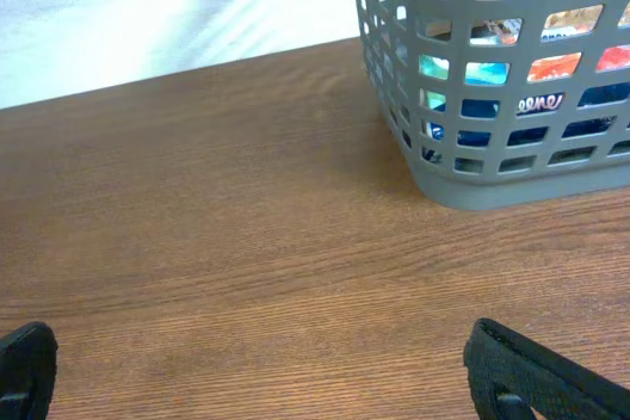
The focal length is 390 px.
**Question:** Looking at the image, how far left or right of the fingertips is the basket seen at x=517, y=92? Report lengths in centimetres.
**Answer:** 13.3 centimetres right

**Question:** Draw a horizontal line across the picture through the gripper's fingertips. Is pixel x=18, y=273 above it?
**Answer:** yes

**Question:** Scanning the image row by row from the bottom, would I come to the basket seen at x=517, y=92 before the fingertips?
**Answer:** no

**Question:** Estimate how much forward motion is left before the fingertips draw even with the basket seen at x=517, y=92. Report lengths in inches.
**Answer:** about 5.8 inches

